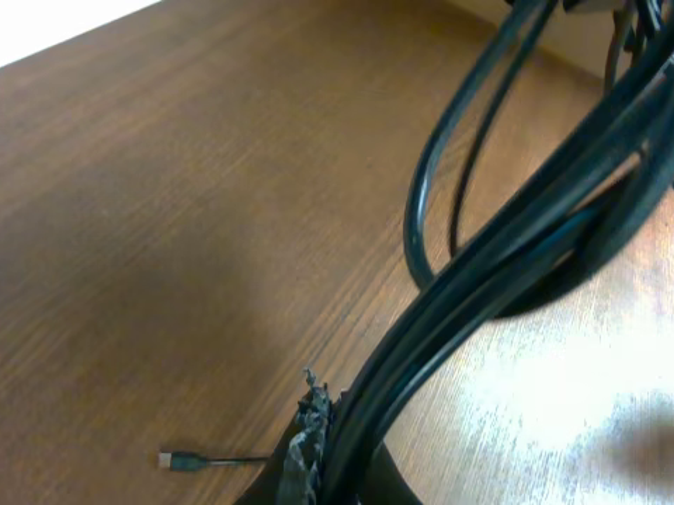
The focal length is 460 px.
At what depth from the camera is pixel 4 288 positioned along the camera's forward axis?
1.016 feet

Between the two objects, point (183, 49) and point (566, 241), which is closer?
point (566, 241)

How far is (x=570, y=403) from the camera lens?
0.363 metres

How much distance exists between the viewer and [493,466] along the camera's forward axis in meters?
0.317

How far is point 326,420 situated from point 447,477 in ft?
0.879

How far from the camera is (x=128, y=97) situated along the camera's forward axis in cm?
45.0

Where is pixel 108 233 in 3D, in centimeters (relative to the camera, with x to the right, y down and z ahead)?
(-17.7, -1.5, 35.4)

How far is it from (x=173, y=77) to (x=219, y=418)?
0.363 metres

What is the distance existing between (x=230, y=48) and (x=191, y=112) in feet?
0.440

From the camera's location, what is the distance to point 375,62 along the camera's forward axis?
1.974ft

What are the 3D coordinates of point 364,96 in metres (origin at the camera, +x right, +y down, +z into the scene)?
(0.033, -0.188, 0.548)

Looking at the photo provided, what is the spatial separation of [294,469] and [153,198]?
36.1 cm

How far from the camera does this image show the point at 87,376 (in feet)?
0.947

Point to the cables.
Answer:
(524, 211)

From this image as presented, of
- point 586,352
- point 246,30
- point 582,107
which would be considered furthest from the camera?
point 582,107

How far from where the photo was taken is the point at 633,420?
368mm

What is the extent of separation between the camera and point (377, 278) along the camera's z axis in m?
0.389

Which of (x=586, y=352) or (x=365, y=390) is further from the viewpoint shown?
(x=586, y=352)
